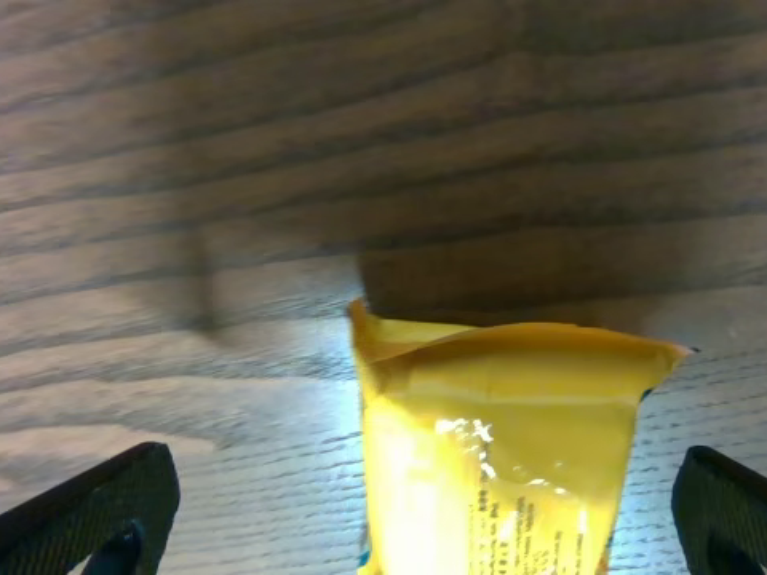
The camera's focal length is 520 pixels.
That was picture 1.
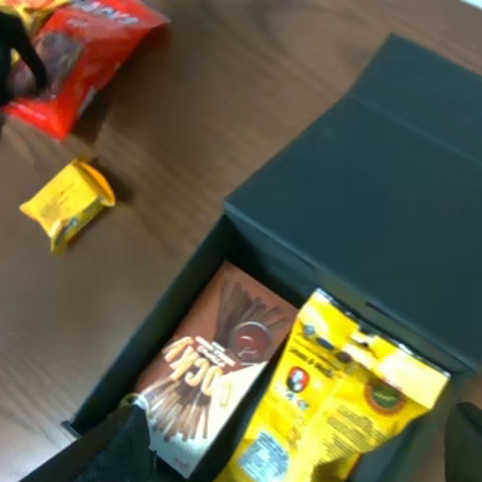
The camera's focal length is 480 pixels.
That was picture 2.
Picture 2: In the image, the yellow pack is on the left.
